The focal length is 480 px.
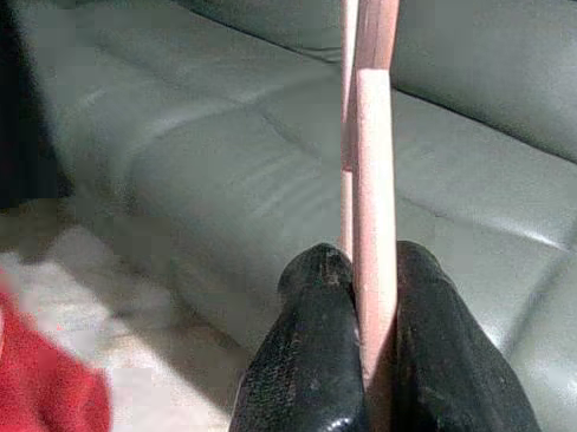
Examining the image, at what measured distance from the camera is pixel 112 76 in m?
0.824

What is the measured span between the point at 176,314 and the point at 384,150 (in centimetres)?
94.9

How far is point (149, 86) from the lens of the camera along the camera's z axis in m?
0.812

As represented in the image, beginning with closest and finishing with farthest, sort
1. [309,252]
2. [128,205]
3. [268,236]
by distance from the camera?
1. [309,252]
2. [268,236]
3. [128,205]

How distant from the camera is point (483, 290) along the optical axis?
503 mm

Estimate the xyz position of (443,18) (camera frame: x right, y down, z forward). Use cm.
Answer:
(27.9, -35.3, 84.1)

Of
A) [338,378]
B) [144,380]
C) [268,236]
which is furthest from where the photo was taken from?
[144,380]

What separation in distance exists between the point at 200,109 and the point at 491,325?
0.541 m

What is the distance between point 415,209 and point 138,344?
0.591 metres

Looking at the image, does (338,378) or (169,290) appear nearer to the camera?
(338,378)

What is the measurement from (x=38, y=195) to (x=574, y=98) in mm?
909

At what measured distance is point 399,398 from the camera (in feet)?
0.199

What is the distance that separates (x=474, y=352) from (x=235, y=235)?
1.747 feet

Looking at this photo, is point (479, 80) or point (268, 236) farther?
point (479, 80)

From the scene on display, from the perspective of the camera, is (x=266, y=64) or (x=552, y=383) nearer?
(x=552, y=383)

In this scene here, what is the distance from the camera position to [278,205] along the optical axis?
1.922 feet

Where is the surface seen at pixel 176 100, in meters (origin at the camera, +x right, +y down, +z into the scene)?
(-0.177, -0.184, 0.784)

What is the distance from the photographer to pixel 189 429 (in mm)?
787

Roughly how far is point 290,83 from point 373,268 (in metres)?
0.849

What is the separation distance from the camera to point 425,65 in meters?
0.851

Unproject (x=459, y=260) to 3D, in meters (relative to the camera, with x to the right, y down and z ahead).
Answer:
(0.198, 0.052, 0.537)

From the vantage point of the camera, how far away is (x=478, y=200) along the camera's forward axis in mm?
640

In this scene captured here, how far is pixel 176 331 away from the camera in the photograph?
0.937 m
